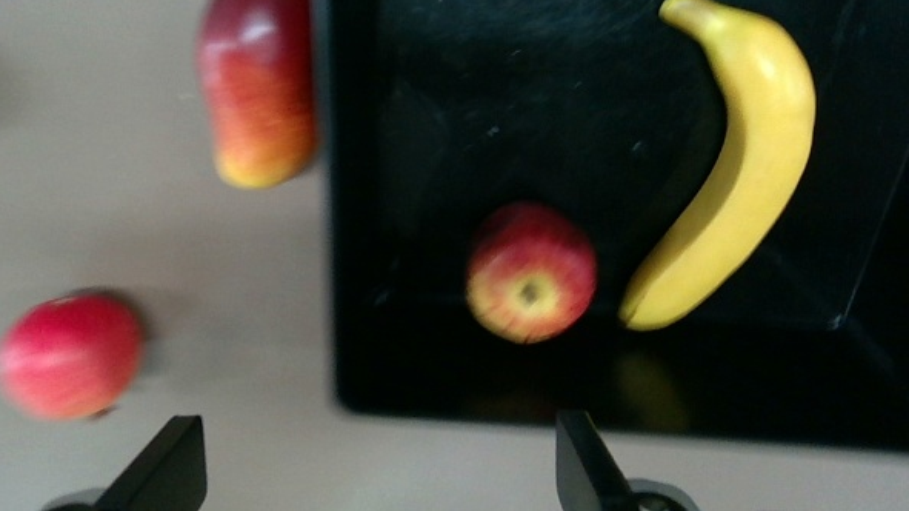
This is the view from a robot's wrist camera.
- hand-frame displacement to the apple: right: 7cm, up: 1cm, forward: 14cm
- lateral and vertical fingertip move to the bin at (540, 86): right: 8cm, up: 11cm
- range to the round red fruit from gripper tips: 28cm
